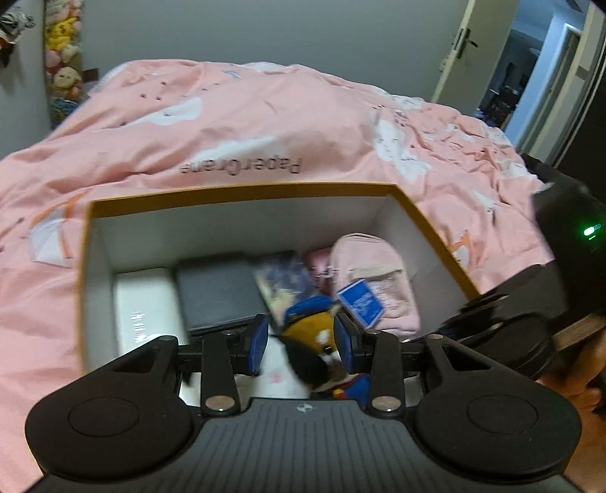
1. For the white dog plush at column 280, row 376 and the white case at column 144, row 303, whose distance to the camera is larger?
It would be the white case.
2. is the camera less than 400 millimeters away from the surface at column 480, row 308
Yes.
3. does the open door at column 475, row 60 sit closer to the lens than the dark grey box at column 216, row 288 does
No.
4. Is the surface at column 428, row 222 less than 200 millimeters away from where the picture was taken?
No.
5. Any idea how far the white case at column 144, row 303 is from the dark grey box at column 216, row 288?
Best guess: 66 millimeters.
6. How far off is the surface at column 383, row 219 from whoever took this picture?
The depth is 316 millimeters.
7. Distance of the orange-rimmed box at column 242, row 190 from the lens?
The camera is 214 millimeters from the orange-rimmed box at column 242, row 190.
8. If I'm looking through this camera, how far away is the surface at column 517, row 165?
Approximately 584 millimeters.
